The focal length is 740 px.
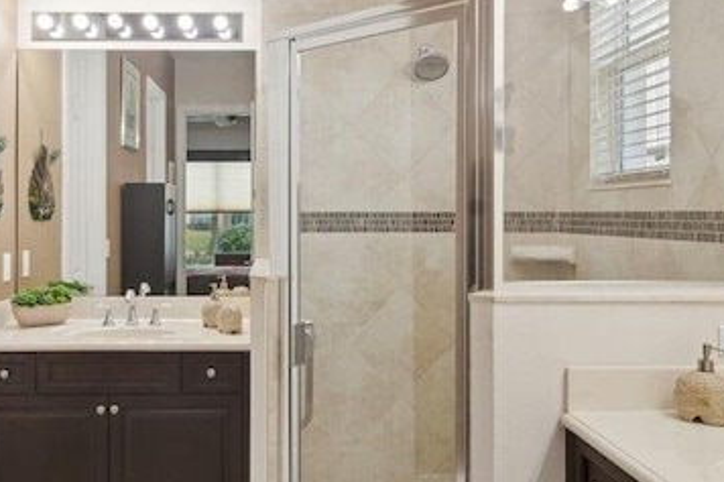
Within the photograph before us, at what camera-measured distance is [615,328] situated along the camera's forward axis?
1.88 m

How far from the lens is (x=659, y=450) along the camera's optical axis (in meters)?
1.53

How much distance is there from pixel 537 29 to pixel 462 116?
36 centimetres

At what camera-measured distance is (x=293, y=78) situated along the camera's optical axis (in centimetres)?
236

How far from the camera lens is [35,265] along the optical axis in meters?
3.32

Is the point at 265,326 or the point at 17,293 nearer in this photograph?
the point at 265,326

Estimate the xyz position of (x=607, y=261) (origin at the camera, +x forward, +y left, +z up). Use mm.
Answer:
(2226, -734, -62)

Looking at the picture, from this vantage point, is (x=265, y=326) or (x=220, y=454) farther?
(x=220, y=454)

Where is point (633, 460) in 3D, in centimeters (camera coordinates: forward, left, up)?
(147, -54, -44)

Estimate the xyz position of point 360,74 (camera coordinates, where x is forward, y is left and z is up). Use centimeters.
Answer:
(234, 0, 52)

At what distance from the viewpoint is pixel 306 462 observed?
2365 mm

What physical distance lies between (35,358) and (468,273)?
68.6 inches

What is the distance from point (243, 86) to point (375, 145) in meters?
1.15

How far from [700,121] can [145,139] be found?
7.52 ft

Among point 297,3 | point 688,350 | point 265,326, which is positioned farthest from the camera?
point 297,3

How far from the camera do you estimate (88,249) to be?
3393 millimetres

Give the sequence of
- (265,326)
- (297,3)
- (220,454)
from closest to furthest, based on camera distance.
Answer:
(265,326)
(220,454)
(297,3)

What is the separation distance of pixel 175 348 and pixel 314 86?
1119mm

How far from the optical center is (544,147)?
7.06 feet

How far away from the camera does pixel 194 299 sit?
3.38m

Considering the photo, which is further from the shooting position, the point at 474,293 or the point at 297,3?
the point at 297,3

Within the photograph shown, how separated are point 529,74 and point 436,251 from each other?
0.57 metres

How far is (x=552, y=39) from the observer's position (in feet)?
7.17
